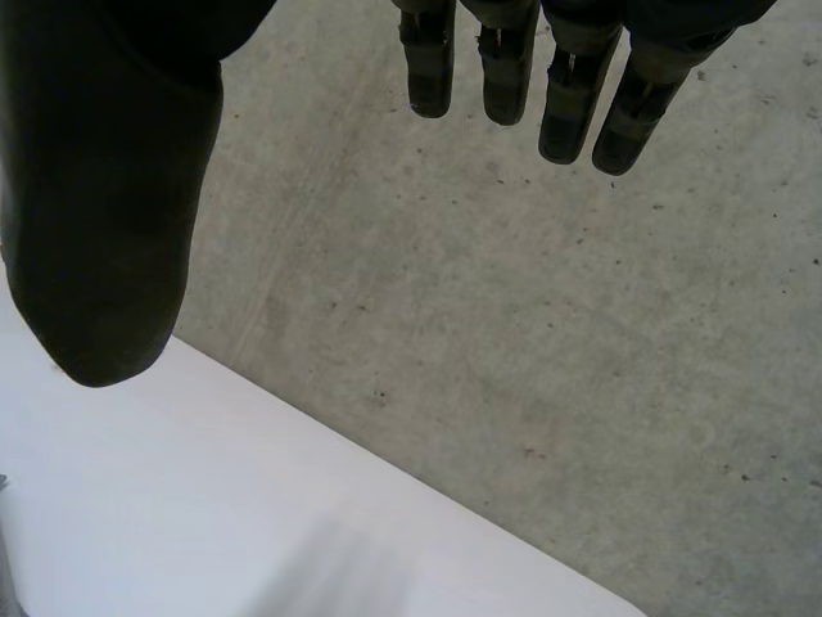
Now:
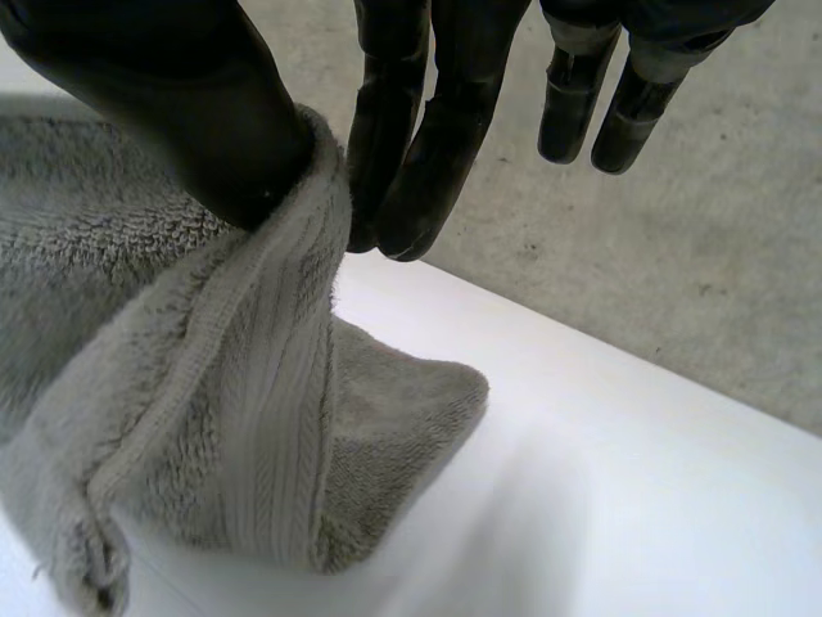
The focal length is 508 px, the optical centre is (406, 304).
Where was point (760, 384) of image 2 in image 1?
[567, 541]
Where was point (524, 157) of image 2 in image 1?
[382, 309]
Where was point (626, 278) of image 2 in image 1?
[463, 434]
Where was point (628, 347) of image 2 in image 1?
[460, 498]
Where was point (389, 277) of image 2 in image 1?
[233, 420]
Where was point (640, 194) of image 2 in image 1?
[481, 362]
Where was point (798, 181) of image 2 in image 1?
[602, 372]
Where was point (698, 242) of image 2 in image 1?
[525, 411]
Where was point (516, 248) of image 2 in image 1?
[366, 393]
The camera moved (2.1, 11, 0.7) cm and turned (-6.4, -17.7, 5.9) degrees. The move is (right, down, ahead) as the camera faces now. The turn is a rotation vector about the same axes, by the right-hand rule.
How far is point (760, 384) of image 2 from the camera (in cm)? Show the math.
Same point in image 1: (567, 541)
Lens distortion: small
Corrected for the turn = (567, 541) rotated by (6.4, 17.7, -5.9) degrees = (777, 480)
Disparity in y = 480 - 384 = 96 px
Pixels from centre = 480 - 304 = 176 px
Depth = (focal length * move down - pixels from centre * move ahead) / disparity = (508 * 11 - 176 * 0.7) / 96 = (5588 - 123.2) / 96 = 5464.8 / 96 = 56.9 cm
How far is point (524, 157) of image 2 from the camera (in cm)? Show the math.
Same point in image 1: (382, 309)
Lens distortion: small
Corrected for the turn = (382, 309) rotated by (6.4, 17.7, -5.9) degrees = (540, 245)
Disparity in y = 245 - 157 = 88 px
Pixels from centre = 245 - 304 = -59 px
Depth = (focal length * move down - pixels from centre * move ahead) / disparity = (508 * 11 - (-59) * 0.7) / 88 = (5588 - (-41.3)) / 88 = 5629.3 / 88 = 64.0 cm
